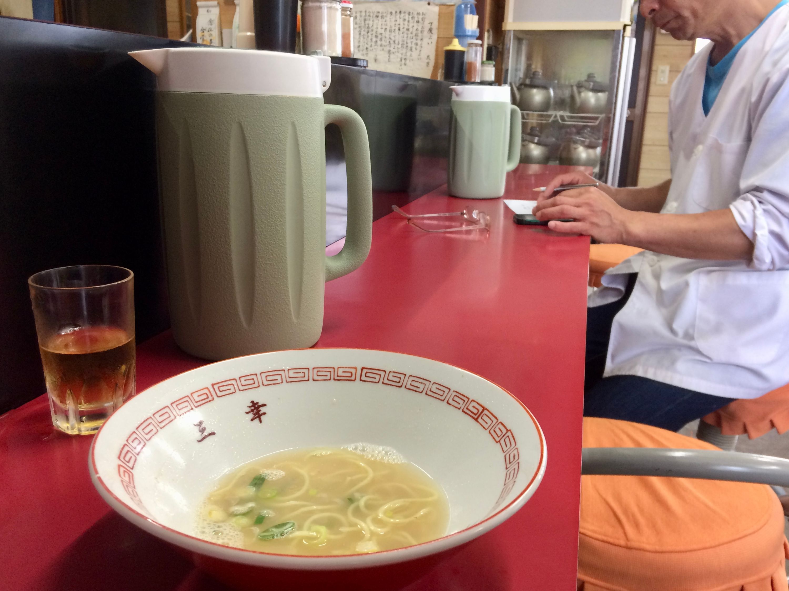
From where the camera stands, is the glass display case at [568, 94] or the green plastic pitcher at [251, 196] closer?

The green plastic pitcher

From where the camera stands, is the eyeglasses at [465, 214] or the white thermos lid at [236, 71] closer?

The white thermos lid

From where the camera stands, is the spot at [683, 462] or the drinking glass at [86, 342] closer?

The drinking glass at [86, 342]

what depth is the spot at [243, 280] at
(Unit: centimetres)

77.5 centimetres

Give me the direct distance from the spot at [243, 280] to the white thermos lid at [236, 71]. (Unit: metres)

0.163 metres

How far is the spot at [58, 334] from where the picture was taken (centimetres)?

69.1 centimetres

